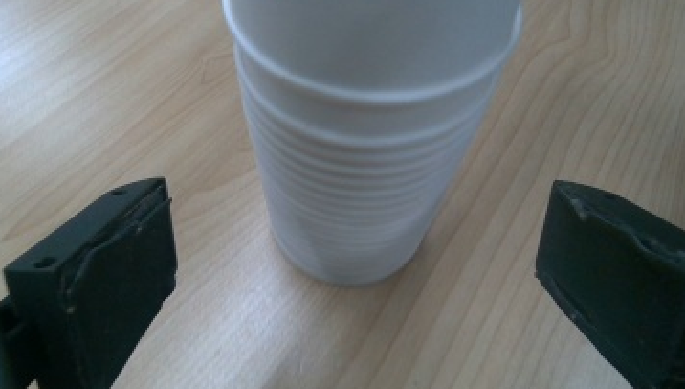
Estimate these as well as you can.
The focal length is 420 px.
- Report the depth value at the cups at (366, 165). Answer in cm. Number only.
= 10.5
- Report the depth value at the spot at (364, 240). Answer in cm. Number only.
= 14.1
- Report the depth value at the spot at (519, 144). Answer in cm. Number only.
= 22.2
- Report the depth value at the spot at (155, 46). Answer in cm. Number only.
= 25.1
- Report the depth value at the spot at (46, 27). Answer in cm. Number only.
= 25.6
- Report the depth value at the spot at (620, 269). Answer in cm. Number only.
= 7.2
